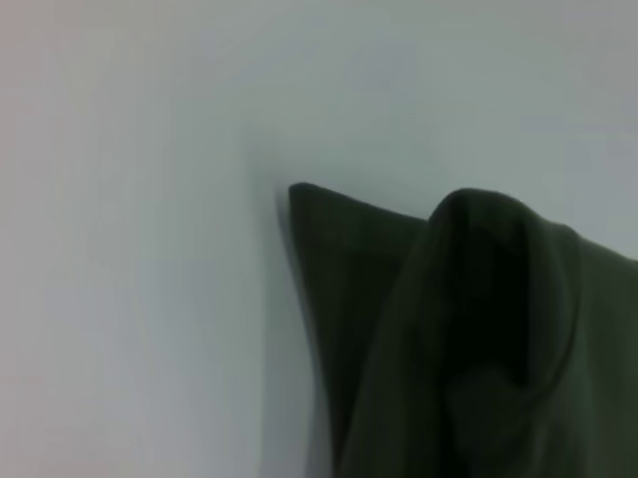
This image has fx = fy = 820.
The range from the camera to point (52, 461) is 17.3cm.
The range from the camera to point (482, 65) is 34.9cm.
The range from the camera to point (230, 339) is 21.3cm.
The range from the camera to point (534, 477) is 19.4cm.
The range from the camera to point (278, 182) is 25.0cm.
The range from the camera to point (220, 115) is 25.0cm.
